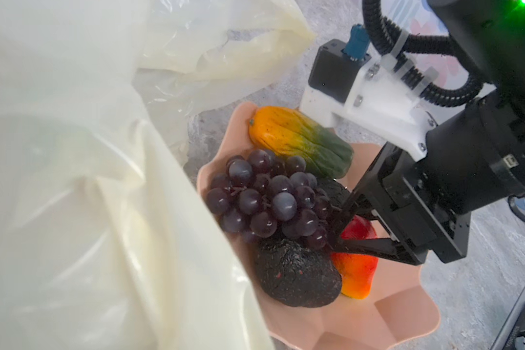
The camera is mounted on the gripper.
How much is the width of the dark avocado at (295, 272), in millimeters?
My estimate is 46 millimeters.
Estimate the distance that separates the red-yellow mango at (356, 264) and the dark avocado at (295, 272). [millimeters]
Looks like 70 millimeters.
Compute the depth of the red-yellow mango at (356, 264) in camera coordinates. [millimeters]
Close to 292 millimeters.
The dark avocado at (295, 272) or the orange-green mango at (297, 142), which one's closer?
The dark avocado is in front.
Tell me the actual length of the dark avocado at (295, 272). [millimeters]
Approximately 78 millimeters.
